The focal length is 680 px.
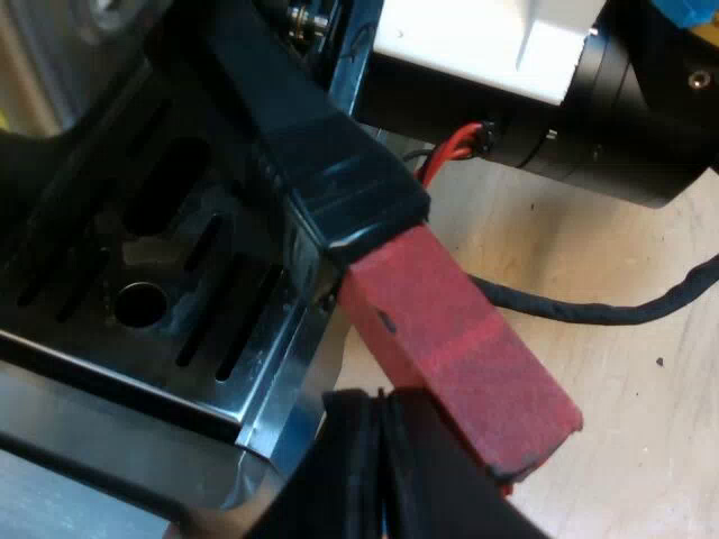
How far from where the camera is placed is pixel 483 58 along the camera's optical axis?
18.2 centimetres

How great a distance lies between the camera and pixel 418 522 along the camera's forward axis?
3.00 inches

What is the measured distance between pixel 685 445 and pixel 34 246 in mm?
295

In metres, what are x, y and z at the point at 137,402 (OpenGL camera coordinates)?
(-0.082, -0.041, -0.243)

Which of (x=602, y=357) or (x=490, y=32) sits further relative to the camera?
(x=602, y=357)

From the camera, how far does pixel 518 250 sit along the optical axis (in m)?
0.362

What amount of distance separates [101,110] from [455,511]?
0.273m

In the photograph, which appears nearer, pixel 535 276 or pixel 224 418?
pixel 224 418

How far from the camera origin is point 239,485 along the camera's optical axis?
23.5 cm

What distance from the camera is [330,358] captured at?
0.934 feet

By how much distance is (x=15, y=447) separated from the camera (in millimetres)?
235

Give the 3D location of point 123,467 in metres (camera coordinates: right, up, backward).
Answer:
(-0.084, -0.062, -0.234)

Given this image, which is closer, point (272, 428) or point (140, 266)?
point (272, 428)

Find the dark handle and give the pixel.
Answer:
(348, 180)

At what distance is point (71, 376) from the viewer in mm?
244

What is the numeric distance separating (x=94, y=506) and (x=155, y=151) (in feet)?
0.481

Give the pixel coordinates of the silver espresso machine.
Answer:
(270, 404)

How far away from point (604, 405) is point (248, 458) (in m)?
0.176

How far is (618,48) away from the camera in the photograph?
0.188 m
